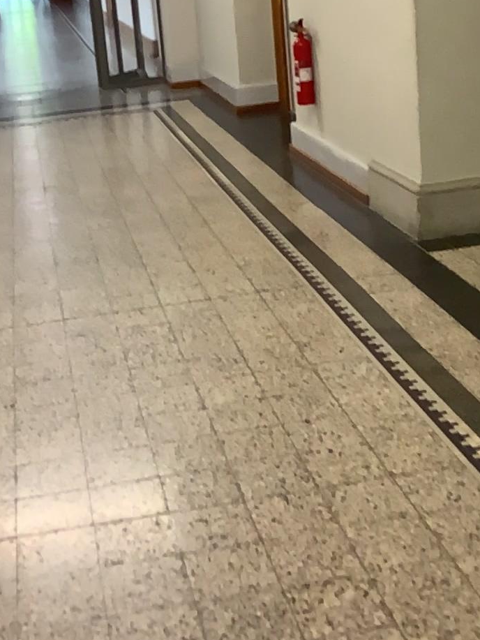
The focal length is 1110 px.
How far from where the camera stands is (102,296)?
4.64 metres

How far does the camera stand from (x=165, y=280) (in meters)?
4.76

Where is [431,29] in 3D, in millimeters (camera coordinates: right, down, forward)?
(844, -1267, 4806)

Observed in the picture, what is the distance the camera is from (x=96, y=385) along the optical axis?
380 cm

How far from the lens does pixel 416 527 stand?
9.29ft

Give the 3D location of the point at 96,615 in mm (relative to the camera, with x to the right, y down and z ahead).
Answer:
(-323, 659, 2573)

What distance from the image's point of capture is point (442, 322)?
4122 mm

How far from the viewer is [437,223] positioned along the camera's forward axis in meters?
4.98

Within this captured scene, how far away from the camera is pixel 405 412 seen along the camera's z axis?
3.44 meters

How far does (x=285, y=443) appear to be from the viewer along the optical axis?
331cm

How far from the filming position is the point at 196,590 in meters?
2.65

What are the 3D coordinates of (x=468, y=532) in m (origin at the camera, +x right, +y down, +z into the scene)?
(0.55, 0.50, 2.79)
